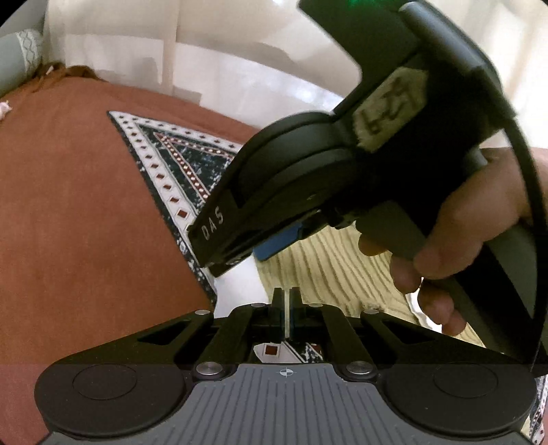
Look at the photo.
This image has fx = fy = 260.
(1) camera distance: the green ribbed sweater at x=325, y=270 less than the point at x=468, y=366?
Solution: no
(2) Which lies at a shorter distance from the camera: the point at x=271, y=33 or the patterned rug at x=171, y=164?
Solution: patterned rug at x=171, y=164
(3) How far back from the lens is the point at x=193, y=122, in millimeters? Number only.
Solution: 340
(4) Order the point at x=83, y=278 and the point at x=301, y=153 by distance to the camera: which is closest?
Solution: point at x=301, y=153
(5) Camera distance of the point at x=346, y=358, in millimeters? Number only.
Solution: 63
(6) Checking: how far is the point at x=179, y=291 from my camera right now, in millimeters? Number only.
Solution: 167
